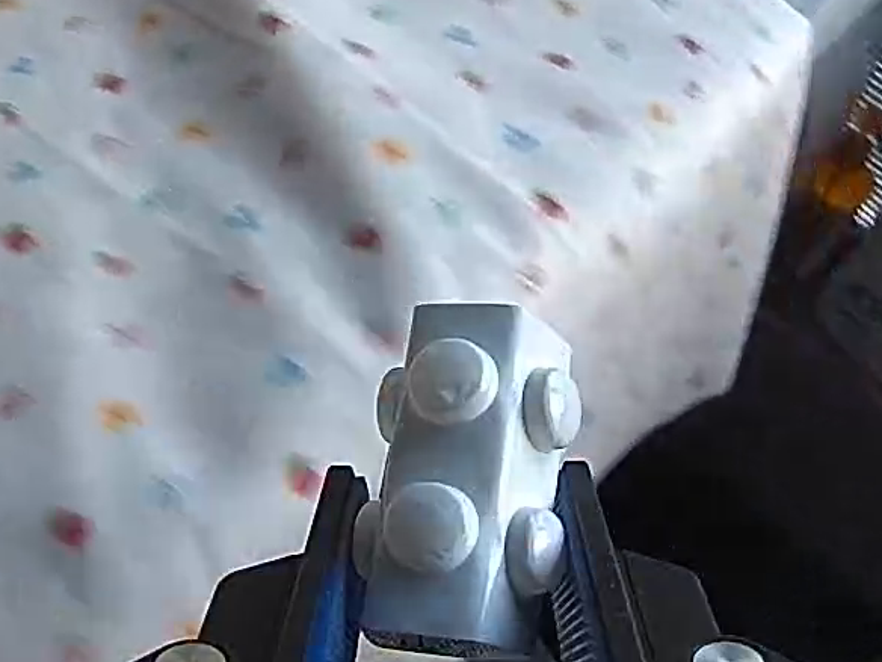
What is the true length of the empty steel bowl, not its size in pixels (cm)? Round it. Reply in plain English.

I can't answer that: there isn't an empty steel bowl in the photo.

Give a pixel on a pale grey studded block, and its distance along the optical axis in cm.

x=471, y=487, 10 cm

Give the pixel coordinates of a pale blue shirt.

I can't see the pale blue shirt here.

